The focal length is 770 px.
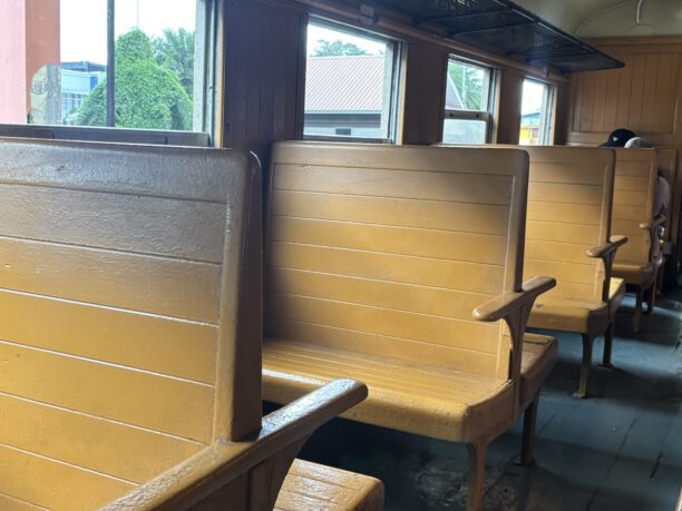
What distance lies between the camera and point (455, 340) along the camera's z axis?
300 centimetres

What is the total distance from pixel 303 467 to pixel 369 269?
4.07 feet

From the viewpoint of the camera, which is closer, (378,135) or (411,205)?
(411,205)

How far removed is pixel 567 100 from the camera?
323 inches

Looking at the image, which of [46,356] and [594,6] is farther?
[594,6]

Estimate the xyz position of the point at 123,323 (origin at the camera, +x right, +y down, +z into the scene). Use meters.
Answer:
(-0.43, 0.13, 1.49)

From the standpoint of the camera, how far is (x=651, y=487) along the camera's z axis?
3.21m

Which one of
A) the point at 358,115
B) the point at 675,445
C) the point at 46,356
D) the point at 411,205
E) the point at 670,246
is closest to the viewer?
the point at 46,356

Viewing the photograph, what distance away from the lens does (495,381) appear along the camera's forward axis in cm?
286

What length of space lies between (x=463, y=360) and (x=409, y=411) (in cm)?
51

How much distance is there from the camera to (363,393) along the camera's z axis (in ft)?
5.62

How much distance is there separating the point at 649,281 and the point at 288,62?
3.47m

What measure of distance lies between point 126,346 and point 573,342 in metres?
4.51

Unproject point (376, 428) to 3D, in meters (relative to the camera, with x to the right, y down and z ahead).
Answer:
(0.16, 0.80, 3.65)

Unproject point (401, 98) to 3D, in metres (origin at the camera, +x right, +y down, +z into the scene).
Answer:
(0.36, -0.95, 4.70)

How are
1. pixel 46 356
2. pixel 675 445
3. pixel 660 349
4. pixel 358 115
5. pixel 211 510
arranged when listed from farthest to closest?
pixel 660 349
pixel 358 115
pixel 675 445
pixel 46 356
pixel 211 510

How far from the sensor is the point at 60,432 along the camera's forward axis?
5.09 ft

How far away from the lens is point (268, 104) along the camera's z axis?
137 inches

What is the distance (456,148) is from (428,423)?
1.08 meters

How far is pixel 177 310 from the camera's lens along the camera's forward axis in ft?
4.69

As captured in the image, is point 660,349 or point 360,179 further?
point 660,349

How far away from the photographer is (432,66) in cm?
503

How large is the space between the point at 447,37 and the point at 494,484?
9.93 ft
